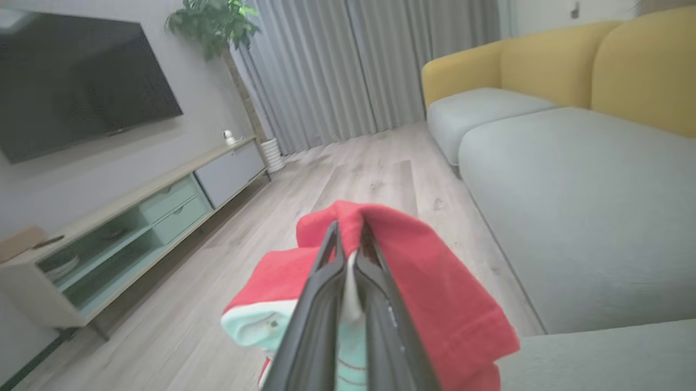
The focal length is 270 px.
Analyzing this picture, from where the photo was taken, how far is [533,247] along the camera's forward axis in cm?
63.3

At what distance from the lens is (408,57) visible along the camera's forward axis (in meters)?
3.117

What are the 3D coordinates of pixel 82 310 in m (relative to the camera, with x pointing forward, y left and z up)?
(1.204, 1.263, -0.496)

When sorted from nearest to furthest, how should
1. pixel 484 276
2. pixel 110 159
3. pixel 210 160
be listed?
pixel 484 276 → pixel 110 159 → pixel 210 160

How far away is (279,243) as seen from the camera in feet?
5.281

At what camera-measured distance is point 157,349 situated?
3.629 ft

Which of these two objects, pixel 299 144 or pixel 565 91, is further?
pixel 299 144

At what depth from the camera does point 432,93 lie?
2467 millimetres

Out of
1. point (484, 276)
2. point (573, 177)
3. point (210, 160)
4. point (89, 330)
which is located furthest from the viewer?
point (210, 160)

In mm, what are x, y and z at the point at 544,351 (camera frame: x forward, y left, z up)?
(353, -270, -198)

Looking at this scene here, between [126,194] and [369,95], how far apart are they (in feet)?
9.037

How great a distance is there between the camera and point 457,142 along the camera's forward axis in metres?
1.511

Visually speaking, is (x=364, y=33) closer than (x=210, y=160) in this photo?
No

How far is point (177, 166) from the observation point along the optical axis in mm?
2214

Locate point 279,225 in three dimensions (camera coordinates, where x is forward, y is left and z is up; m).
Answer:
(1.841, 0.474, -0.127)

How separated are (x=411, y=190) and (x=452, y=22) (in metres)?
2.390

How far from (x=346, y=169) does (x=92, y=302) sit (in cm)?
195.1

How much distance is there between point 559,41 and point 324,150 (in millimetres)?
2572

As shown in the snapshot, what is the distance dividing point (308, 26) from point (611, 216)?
350.3cm

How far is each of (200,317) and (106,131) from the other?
1.371 metres

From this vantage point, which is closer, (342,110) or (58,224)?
(58,224)

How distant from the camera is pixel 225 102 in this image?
2.939 metres

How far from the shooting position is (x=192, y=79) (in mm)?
2510
